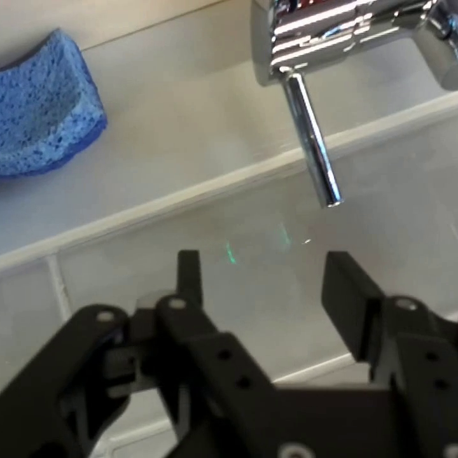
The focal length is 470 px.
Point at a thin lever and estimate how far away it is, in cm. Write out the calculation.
Location: (313, 145)
Opposite edges: (289, 72), (332, 206)
Apparent size = sqrt((332 - 289)^2 + (206 - 72)^2) = 141 px
True size ≈ 6.1 cm
Depth = focal length * true size / apparent size = 470 * 6.1 / 141 = 20.3 cm
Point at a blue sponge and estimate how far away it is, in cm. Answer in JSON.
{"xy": [30, 107], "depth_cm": 23.1}
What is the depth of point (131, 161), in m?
0.25
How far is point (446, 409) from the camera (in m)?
0.08
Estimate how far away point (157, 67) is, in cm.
26.1
